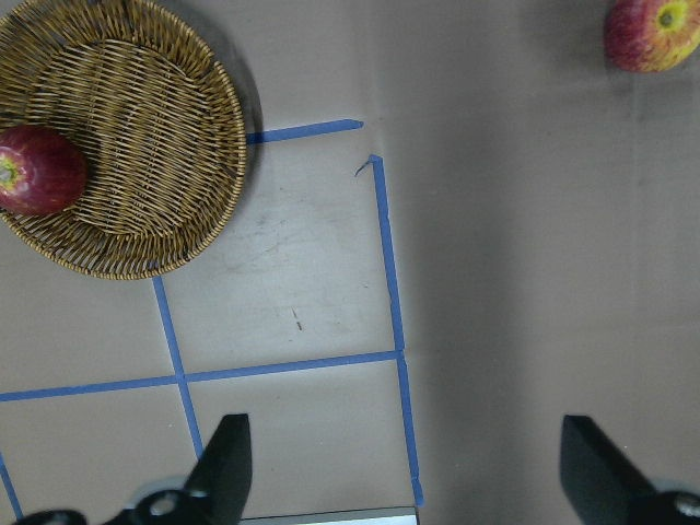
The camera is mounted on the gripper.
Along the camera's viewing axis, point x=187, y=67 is 44.6 centimetres out.
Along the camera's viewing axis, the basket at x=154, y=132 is 47.0 centimetres out.
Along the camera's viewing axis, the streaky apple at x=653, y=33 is 38.3 centimetres out.
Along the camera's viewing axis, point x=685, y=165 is 47.1 centimetres out.
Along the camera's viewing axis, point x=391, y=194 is 48.5 centimetres out.
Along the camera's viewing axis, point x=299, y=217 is 49.3 centimetres out.
